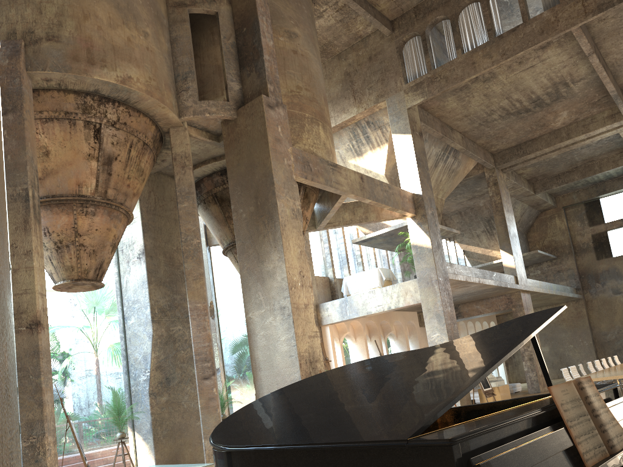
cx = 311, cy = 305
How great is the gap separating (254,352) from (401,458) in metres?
8.03

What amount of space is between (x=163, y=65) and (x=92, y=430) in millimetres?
35030

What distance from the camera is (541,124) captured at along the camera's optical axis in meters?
18.9

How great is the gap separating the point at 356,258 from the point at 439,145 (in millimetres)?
4985

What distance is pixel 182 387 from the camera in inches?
446

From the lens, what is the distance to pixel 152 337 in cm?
1068

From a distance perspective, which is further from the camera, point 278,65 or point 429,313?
point 429,313

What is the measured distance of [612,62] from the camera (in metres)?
15.4

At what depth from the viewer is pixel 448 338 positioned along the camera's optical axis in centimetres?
1424

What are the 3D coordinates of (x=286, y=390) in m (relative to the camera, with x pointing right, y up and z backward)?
(-0.11, -0.37, -2.31)

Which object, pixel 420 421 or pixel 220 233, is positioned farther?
pixel 220 233

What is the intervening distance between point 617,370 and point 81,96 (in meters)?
13.1

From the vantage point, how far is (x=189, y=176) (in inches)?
373

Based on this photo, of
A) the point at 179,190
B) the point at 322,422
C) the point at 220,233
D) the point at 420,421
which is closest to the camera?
the point at 420,421

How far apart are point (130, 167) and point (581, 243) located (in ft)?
82.7

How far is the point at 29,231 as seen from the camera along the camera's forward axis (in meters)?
7.04

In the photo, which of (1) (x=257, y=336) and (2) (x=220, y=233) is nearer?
(1) (x=257, y=336)

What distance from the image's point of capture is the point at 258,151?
30.2 ft

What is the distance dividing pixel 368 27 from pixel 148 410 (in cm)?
1249

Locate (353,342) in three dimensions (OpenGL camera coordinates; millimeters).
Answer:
(1513, -1299, -19130)

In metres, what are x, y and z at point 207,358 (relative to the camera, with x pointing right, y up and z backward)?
(-1.75, -0.89, -9.00)

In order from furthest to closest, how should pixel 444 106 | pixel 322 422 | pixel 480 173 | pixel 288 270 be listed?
pixel 480 173
pixel 444 106
pixel 288 270
pixel 322 422

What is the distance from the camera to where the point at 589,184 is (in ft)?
87.8
